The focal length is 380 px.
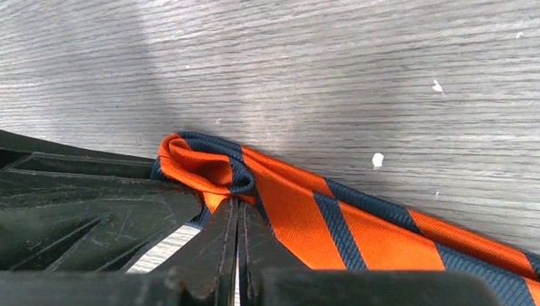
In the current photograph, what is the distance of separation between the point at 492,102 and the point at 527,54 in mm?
14

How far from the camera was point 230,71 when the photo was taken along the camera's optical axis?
5.45 inches

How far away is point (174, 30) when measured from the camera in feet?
0.464

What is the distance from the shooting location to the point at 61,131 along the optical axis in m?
0.192

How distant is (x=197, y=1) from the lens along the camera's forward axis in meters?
0.134

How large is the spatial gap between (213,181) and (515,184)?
0.097m

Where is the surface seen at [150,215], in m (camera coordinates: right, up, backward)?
(-0.043, -0.022, -0.133)

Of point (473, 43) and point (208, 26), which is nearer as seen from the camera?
point (473, 43)

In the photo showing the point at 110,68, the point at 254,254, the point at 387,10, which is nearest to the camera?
the point at 254,254

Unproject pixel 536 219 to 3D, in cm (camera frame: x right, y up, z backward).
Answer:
(7.7, -1.9, -11.5)

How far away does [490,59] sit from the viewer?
0.345 feet

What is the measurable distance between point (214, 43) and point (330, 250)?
0.274 ft

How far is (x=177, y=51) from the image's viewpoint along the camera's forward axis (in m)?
0.144

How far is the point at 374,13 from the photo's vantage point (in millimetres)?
113

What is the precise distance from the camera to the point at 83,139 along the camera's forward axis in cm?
18.7

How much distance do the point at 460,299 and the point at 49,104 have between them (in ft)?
0.671

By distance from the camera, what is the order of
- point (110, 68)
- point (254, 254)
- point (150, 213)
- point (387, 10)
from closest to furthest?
point (254, 254) → point (387, 10) → point (150, 213) → point (110, 68)

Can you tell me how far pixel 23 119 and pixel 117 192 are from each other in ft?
0.405

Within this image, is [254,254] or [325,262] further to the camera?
[325,262]

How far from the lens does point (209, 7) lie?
133 mm

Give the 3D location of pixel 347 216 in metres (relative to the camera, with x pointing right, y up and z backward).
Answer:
(0.026, -0.022, -0.130)

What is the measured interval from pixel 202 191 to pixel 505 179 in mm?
98

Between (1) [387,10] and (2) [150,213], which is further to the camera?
(2) [150,213]
